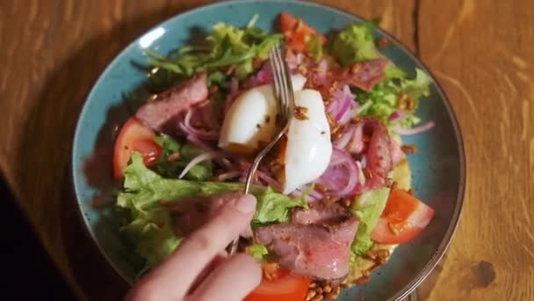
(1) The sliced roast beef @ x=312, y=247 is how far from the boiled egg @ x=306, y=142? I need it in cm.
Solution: 6.9 centimeters
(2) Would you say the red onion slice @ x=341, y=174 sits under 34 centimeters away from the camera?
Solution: no
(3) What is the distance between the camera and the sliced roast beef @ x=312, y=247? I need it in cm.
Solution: 66.3 centimeters
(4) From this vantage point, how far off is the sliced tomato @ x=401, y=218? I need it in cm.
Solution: 70.4 centimeters
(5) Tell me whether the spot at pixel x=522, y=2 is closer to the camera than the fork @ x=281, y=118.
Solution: no
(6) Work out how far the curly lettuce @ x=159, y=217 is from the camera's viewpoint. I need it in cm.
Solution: 67.5 centimeters
